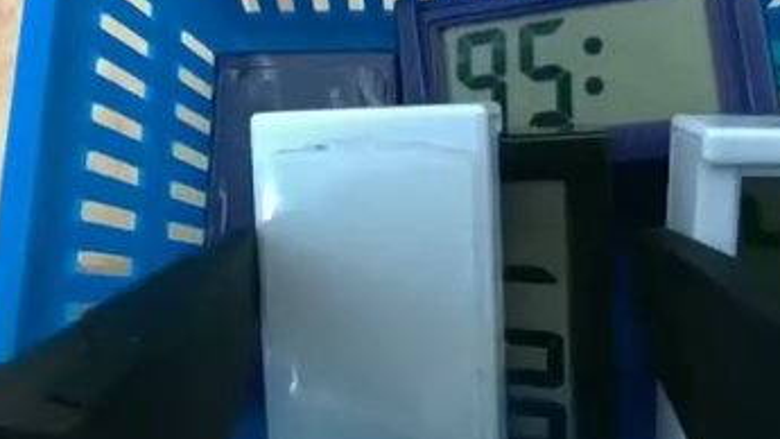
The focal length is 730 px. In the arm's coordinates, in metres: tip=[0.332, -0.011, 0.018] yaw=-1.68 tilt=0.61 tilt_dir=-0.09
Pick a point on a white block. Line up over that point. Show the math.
White block: at (380, 306)
Spot straight below the gripper: (453, 254)
Gap right in the picture ~ -0.011 m
Gap up in the picture ~ -0.007 m
Picture right, in the arm's axes = (cos(yaw), sin(yaw)) = (cos(-1.68), sin(-1.68)) = (-0.109, -0.994)
Picture up, in the arm's axes = (-sin(yaw), cos(yaw)) = (0.994, -0.109)
Move = gap right * picture right + gap up * picture up = -0.011 * (-0.109, -0.994) + (-0.007) * (0.994, -0.109) = (-0.006, 0.012) m
Goal = tip + move = (0.332, -0.011) + (-0.006, 0.012) = (0.326, 0.001) m
Length of the move = sqrt((-0.006)**2 + 0.012**2) = 0.013 m
Already lined up (within 0.02 m)? 0.013 < 0.02, so yes
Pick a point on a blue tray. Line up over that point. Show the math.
Blue tray: at (87, 53)
Spot straight below the gripper: (453, 254)
Gap right in the picture ~ -0.052 m
Gap up in the picture ~ 0.027 m
Picture right, in the arm's axes = (cos(yaw), sin(yaw)) = (cos(-1.68), sin(-1.68)) = (-0.109, -0.994)
Picture up, in the arm's axes = (-sin(yaw), cos(yaw)) = (0.994, -0.109)
Move = gap right * picture right + gap up * picture up = -0.052 * (-0.109, -0.994) + 0.027 * (0.994, -0.109) = (0.033, 0.049) m
Goal = tip + move = (0.332, -0.011) + (0.033, 0.049) = (0.365, 0.038) m
Length of the move = sqrt(0.033**2 + 0.049**2) = 0.059 m
Already lined up (within 0.02 m)? 0.059 >= 0.02, so no
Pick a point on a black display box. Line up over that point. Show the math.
Black display box: at (564, 313)
Spot straight below the gripper: (453, 254)
Gap right in the picture ~ 0.016 m
Gap up in the picture ~ -0.008 m
Picture right, in the arm's axes = (cos(yaw), sin(yaw)) = (cos(-1.68), sin(-1.68)) = (-0.109, -0.994)
Picture up, in the arm's axes = (-sin(yaw), cos(yaw)) = (0.994, -0.109)
Move = gap right * picture right + gap up * picture up = 0.016 * (-0.109, -0.994) + (-0.008) * (0.994, -0.109) = (-0.010, -0.015) m
Goal = tip + move = (0.332, -0.011) + (-0.010, -0.015) = (0.322, -0.026) m
Length of the move = sqrt((-0.010)**2 + (-0.015)**2) = 0.018 m
Already lined up (within 0.02 m)? 0.018 < 0.02, so yes
